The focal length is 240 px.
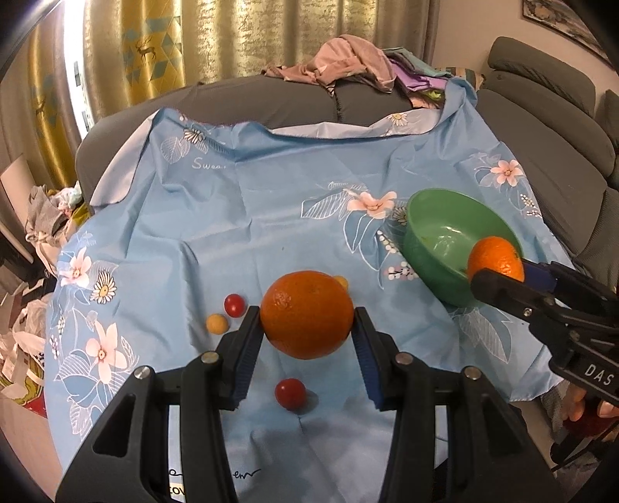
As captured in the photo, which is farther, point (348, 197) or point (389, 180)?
point (389, 180)

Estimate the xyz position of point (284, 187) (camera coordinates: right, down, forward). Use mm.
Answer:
(-51, -128, 449)

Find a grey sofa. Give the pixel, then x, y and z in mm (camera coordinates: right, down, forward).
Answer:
[271, 100], at (-103, -395, 519)

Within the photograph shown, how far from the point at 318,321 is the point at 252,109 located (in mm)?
582

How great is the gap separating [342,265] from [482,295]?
0.23m

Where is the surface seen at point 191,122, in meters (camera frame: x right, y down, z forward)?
(-0.264, -0.290, 0.420)

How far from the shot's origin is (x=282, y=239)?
14.32 inches

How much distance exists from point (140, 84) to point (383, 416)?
1.17 m

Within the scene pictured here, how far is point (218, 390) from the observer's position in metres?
0.06

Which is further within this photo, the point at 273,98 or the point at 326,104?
the point at 326,104

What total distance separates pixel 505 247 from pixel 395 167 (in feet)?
1.47

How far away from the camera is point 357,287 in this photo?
308 millimetres

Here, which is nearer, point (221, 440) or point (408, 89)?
point (221, 440)

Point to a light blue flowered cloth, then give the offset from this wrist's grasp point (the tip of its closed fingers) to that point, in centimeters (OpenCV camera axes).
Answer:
[239,217], offset (-11.0, -9.0, 22.5)

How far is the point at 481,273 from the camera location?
0.10m

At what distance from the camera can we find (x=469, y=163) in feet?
1.93

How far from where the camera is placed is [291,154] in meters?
0.56

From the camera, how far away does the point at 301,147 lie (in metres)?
0.59

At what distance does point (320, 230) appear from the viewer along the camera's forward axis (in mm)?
377
